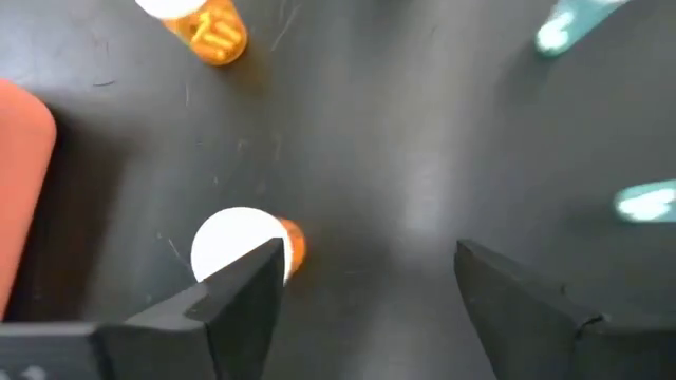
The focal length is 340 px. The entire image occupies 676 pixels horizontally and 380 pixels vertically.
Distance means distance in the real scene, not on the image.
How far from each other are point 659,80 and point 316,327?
0.860 ft

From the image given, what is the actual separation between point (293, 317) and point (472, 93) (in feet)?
0.595

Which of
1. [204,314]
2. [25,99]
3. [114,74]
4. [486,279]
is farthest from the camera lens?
[114,74]

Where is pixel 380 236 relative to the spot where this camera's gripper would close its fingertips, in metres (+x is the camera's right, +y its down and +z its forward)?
(0.015, 0.008, 0.104)

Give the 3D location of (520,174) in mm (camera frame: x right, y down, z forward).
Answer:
(111, -11, 211)

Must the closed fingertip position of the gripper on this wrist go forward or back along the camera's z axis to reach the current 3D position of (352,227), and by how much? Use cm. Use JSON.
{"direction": "forward", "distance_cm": 10.5}

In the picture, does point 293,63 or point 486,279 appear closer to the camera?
point 486,279

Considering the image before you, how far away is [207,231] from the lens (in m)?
0.155

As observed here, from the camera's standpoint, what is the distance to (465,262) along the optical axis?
0.326 feet

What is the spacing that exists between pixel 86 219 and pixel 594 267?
325 mm

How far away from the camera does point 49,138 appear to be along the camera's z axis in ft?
0.706

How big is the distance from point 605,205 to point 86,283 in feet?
1.093

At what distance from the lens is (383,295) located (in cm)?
20.9

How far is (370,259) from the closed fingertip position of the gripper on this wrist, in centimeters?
10.5

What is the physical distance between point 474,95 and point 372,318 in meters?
0.154

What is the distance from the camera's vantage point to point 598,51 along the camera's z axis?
21.5 centimetres

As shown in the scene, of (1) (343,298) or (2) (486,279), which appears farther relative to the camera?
(1) (343,298)

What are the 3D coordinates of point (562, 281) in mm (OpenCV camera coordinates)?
(133, 53, 203)

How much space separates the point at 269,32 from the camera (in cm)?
23.1

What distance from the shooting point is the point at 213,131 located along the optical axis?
0.746 feet

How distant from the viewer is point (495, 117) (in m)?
0.215

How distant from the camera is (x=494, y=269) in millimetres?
83

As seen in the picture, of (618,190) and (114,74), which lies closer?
(618,190)

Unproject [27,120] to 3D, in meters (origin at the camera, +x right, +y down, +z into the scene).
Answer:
(-0.185, -0.043, 0.200)

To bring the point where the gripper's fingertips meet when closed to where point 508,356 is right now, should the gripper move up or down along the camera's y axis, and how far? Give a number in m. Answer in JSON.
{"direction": "down", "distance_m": 0.019}

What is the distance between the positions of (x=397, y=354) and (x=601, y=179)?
0.537 feet

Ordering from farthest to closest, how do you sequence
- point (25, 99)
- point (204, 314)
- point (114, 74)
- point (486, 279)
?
point (114, 74)
point (25, 99)
point (486, 279)
point (204, 314)
